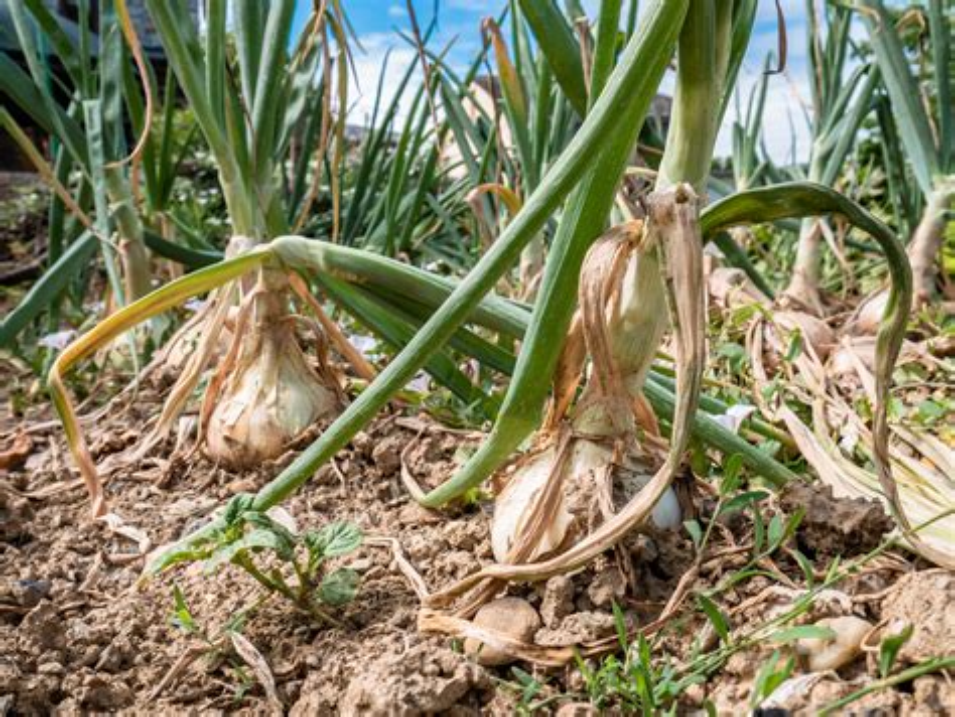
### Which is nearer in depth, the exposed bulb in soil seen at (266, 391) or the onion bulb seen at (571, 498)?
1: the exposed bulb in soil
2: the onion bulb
2

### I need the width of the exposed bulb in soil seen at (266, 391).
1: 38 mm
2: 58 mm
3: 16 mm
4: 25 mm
2

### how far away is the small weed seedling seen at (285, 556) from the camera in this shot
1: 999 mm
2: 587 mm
2

